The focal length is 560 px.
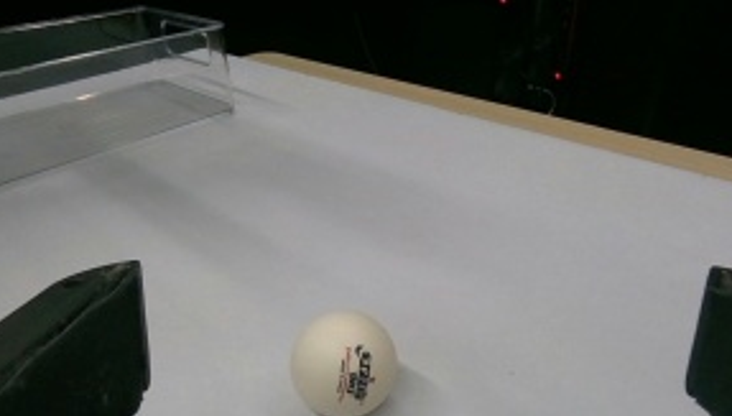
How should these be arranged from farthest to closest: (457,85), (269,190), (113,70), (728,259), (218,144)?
(457,85) → (218,144) → (113,70) → (269,190) → (728,259)

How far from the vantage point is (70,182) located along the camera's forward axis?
400 mm

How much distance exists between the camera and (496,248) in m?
0.309

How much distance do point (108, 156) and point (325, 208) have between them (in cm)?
19.9

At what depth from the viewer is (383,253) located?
0.309m

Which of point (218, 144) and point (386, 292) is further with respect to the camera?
point (218, 144)

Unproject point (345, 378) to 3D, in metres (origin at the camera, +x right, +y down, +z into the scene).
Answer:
(-0.007, 0.059, 0.189)

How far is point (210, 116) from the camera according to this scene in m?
0.502

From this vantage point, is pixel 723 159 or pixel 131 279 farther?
pixel 723 159

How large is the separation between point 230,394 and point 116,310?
161 mm

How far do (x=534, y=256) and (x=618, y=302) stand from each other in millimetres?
50

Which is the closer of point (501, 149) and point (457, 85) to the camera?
point (501, 149)

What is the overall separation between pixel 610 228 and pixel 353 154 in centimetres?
19.1

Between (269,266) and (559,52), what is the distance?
1561 mm

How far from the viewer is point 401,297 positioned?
0.276 m

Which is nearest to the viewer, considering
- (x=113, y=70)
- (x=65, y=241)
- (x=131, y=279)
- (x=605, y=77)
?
(x=131, y=279)

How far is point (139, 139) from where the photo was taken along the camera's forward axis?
46.1 centimetres

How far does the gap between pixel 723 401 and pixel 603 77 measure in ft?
5.114

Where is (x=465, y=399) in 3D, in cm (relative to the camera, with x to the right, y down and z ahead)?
(4.0, 7.7, 21.8)

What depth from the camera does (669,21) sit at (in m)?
1.283

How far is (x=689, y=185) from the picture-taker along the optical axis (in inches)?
14.38

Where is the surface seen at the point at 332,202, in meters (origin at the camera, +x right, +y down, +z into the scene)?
(-0.021, -0.003, 0.361)

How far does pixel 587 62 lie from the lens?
4.998 ft
